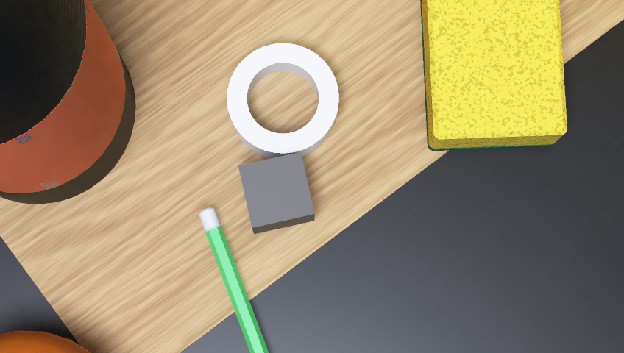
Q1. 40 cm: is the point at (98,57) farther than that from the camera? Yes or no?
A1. Yes.

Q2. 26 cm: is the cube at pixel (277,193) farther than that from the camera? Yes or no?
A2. Yes.

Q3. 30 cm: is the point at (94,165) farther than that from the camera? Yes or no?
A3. Yes.

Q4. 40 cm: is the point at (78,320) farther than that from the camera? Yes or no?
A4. Yes.

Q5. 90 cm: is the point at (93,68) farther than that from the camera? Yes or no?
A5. No.

